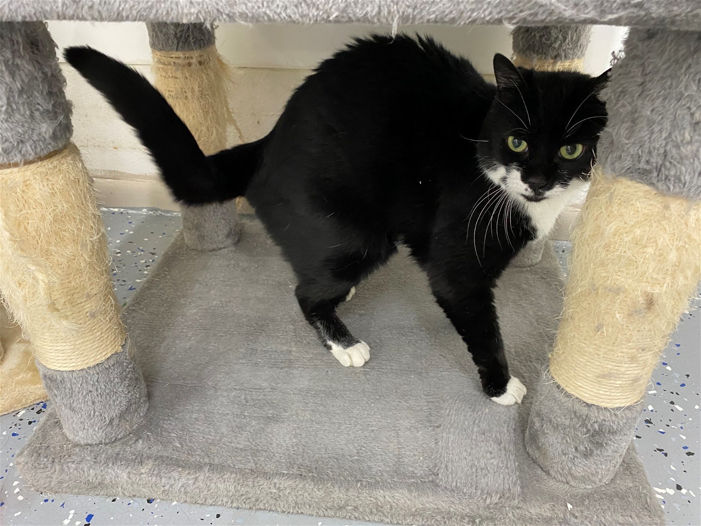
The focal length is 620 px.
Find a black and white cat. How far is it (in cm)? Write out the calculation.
Position in the image: (393, 174)
Opposite edges: (69, 60), (574, 195)
Span in the image = √((574 - 69)² + (195 - 60)²) = 523 px
True span ≈ 56.9 cm
Depth = focal length × true span / span in the image = 620 × 56.9 / 523 = 67.5 cm
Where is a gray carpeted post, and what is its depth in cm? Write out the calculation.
Position in the image: (199, 112)
Opposite edges: (182, 24), (218, 247)
Span in the image = √((218 - 182)² + (247 - 24)²) = 226 px
True span ≈ 31.0 cm
Depth = focal length × true span / span in the image = 620 × 31.0 / 226 = 85.0 cm
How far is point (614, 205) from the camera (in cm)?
51.3
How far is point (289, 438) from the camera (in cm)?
66.8
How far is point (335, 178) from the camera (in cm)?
67.2
